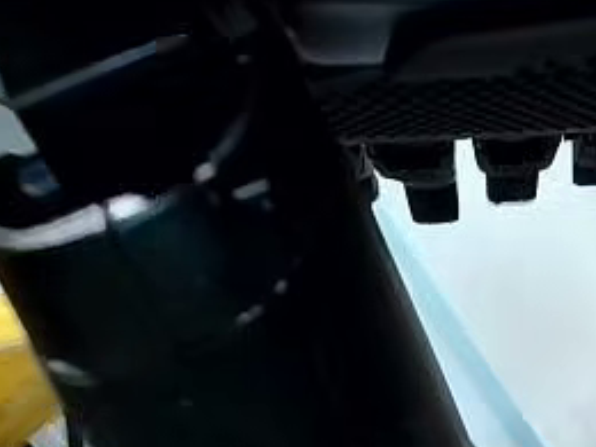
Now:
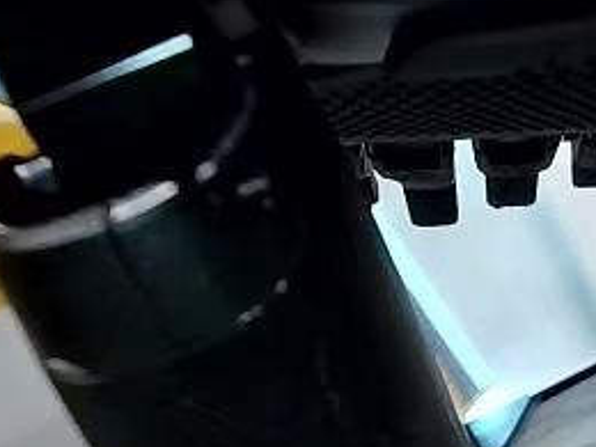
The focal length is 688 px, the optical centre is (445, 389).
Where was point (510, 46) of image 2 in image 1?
on the gripper
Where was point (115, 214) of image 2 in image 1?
on the gripper
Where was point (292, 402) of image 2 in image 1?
on the gripper
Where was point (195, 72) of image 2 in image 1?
on the gripper
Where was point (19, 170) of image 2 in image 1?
on the gripper
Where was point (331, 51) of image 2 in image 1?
on the gripper
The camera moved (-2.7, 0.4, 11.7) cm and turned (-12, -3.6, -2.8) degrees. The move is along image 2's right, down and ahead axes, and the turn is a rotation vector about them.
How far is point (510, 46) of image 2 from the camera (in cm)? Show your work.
In image 1: it moves with the camera, so can't triangulate
Depth by eye ≈ 5.5 cm
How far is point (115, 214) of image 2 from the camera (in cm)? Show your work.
In image 1: it moves with the camera, so can't triangulate
Depth by eye ≈ 4.7 cm
